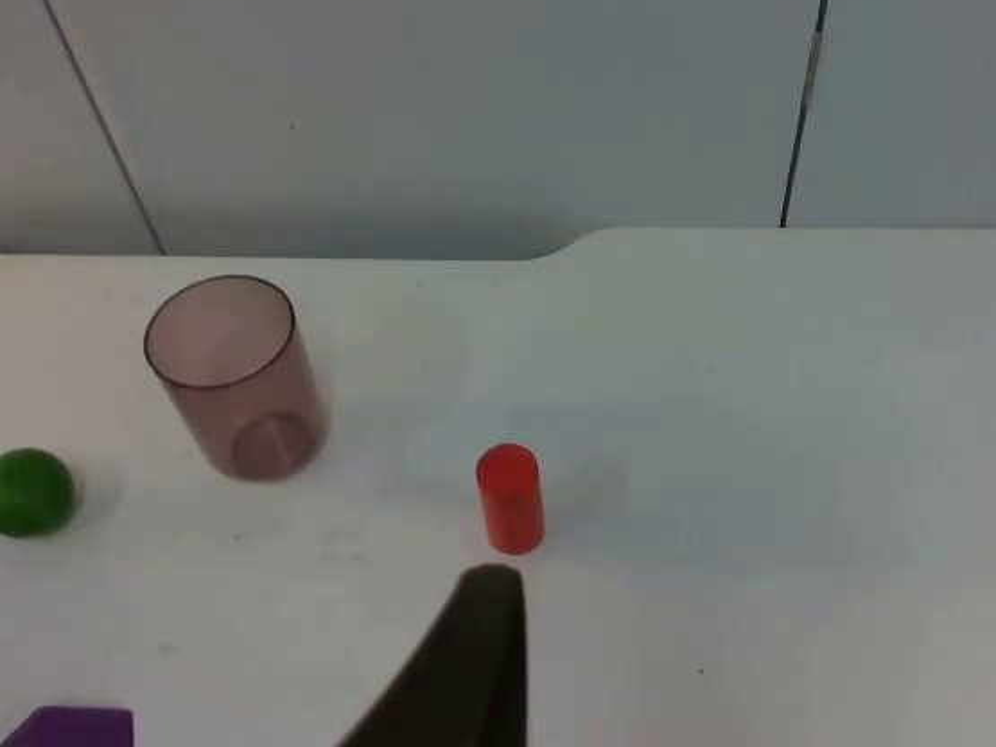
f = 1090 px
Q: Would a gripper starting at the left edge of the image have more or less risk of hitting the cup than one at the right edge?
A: more
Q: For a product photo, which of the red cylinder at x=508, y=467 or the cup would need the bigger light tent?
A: the cup
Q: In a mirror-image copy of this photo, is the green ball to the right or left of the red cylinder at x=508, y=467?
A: right
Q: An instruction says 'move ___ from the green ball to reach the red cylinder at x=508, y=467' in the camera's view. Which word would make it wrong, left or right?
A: left
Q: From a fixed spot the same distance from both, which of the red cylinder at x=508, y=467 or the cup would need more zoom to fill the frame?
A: the red cylinder
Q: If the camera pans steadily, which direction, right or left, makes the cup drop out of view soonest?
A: right
